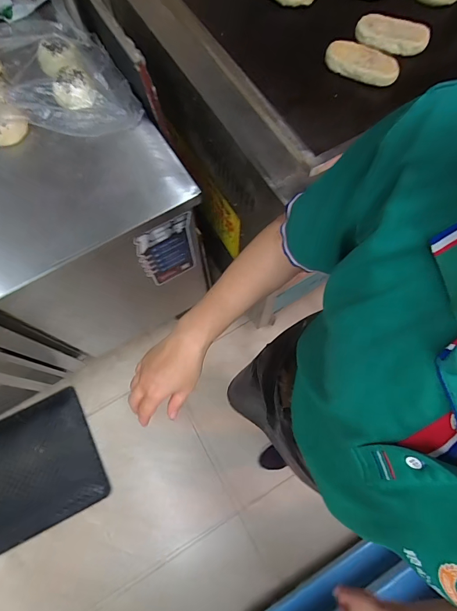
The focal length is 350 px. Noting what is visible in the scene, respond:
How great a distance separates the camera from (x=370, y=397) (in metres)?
0.249

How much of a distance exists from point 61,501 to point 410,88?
5.426 ft

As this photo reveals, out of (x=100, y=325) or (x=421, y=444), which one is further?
(x=100, y=325)

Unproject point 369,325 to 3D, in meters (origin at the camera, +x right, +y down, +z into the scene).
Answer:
(0.100, 0.014, 0.245)

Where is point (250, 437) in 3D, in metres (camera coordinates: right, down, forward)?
(0.089, 0.515, 1.351)

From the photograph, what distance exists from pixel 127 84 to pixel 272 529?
4.895 ft

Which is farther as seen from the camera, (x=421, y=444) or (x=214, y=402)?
(x=214, y=402)

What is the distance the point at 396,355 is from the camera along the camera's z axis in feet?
0.744

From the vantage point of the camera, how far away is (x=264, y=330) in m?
1.458

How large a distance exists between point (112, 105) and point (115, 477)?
124.8 centimetres

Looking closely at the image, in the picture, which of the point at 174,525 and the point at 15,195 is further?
the point at 174,525

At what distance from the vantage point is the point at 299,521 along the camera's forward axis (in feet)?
4.228

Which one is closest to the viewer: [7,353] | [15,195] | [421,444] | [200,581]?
[421,444]

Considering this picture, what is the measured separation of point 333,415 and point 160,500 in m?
1.263

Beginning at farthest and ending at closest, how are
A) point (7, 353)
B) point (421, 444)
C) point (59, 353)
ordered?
point (59, 353)
point (7, 353)
point (421, 444)

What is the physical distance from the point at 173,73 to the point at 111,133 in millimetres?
200

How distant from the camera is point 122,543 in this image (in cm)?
126.7

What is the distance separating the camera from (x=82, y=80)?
78.4 cm

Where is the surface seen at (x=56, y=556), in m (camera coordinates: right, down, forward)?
(-0.615, 0.895, 1.224)

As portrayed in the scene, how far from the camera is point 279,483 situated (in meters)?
1.320

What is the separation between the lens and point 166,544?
4.165 feet

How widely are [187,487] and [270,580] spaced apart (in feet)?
1.429

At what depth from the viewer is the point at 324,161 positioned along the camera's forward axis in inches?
25.25
